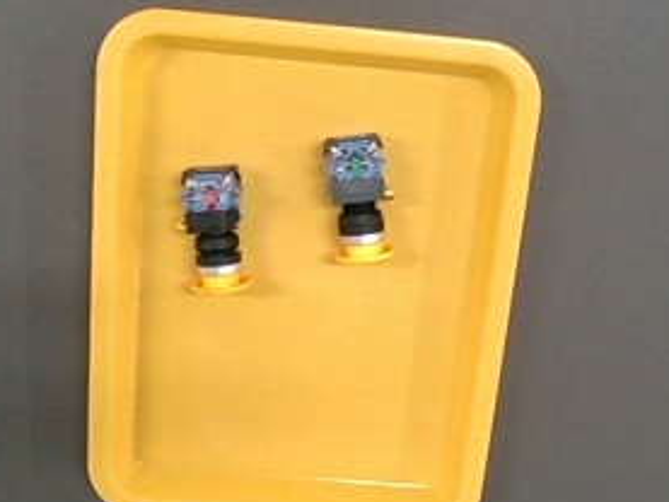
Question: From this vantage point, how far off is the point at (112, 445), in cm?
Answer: About 62.3 cm from the camera.

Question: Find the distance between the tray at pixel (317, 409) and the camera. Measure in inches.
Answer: That's 25.3 in.

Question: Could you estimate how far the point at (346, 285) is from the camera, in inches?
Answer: About 24.5 in.

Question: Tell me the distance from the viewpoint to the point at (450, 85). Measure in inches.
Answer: It's about 23.4 in away.

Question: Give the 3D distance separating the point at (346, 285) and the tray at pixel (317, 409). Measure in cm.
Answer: Estimated: 9.0 cm.

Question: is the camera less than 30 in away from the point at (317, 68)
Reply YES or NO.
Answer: YES

